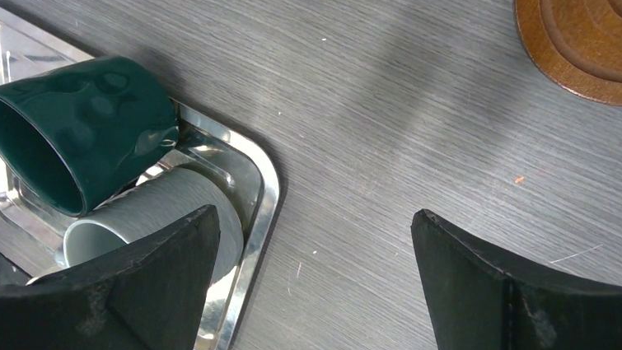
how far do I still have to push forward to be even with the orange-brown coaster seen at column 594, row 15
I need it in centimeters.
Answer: 7.1 cm
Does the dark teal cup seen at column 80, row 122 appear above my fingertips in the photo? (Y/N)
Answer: Y
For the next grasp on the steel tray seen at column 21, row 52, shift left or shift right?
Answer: Left
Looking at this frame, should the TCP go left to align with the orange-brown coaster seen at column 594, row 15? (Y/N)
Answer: N
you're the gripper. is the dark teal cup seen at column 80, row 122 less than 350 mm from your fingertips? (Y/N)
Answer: Y
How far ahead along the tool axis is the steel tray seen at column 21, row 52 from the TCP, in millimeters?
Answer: 212 mm
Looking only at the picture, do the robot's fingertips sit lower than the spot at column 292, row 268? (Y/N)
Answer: N
